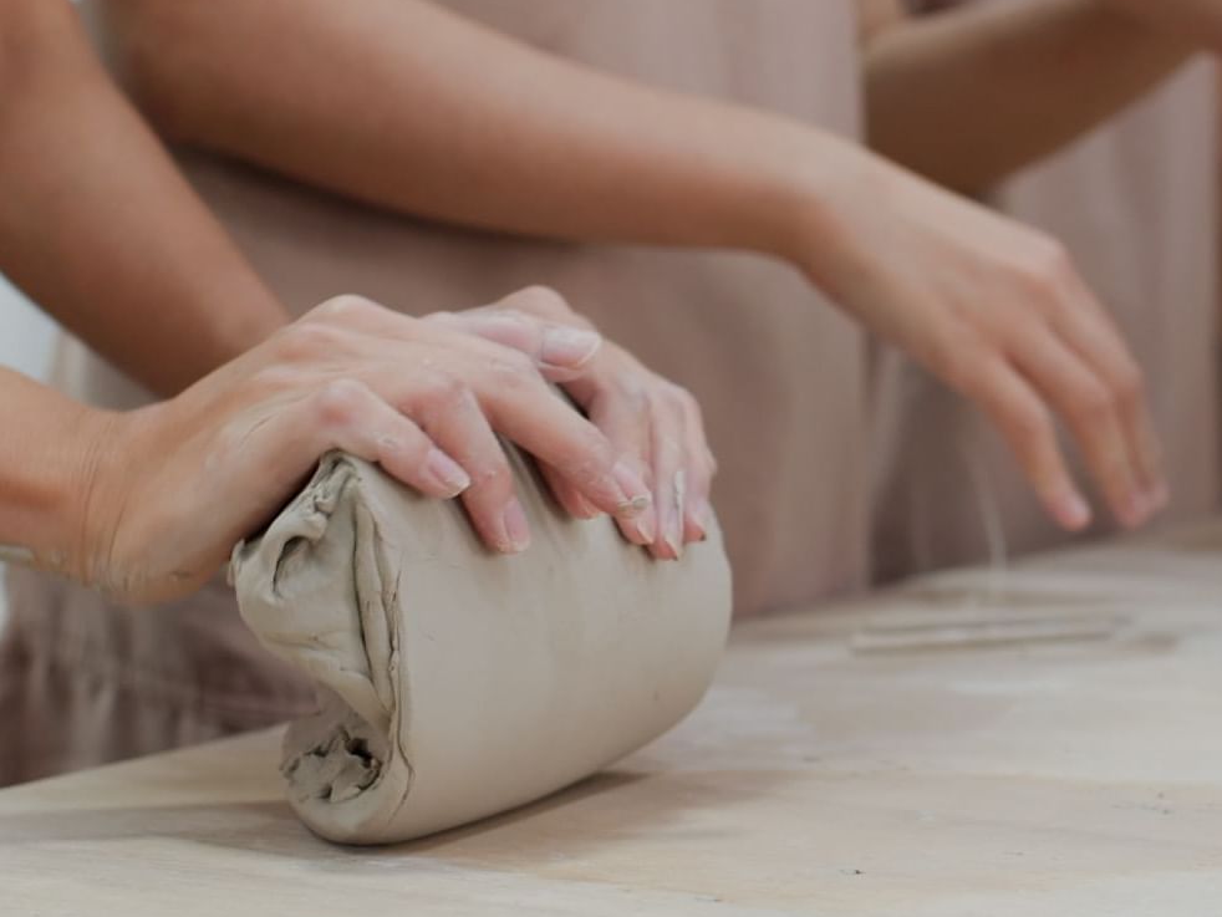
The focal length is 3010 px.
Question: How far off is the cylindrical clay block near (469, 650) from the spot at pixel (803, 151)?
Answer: 38.4 cm

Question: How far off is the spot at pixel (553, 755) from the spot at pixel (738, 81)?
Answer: 49.3 cm

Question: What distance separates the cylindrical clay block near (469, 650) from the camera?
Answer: 93.3 cm

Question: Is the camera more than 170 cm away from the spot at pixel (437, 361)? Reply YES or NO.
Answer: NO

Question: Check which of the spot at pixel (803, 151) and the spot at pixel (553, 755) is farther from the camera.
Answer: The spot at pixel (803, 151)

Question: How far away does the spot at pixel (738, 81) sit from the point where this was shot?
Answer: 138.9 cm

